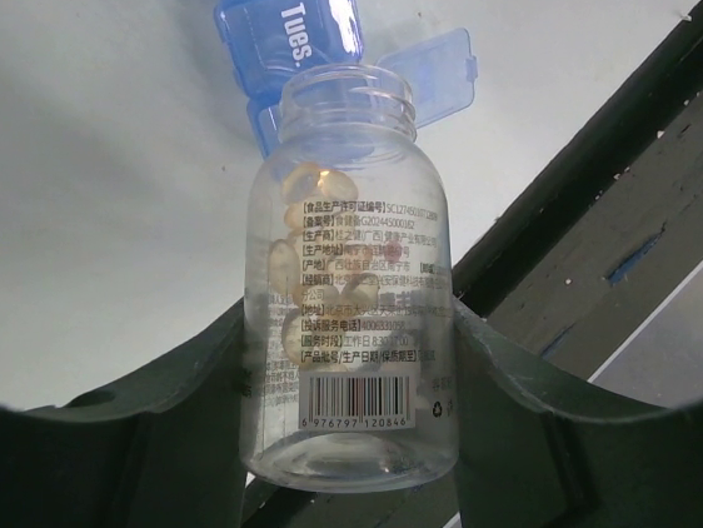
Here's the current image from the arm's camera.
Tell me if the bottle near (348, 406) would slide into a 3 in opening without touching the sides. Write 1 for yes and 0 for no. 1
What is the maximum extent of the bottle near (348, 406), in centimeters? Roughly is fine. approximately 10 cm
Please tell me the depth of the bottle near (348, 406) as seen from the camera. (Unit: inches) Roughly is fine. approximately 4 in
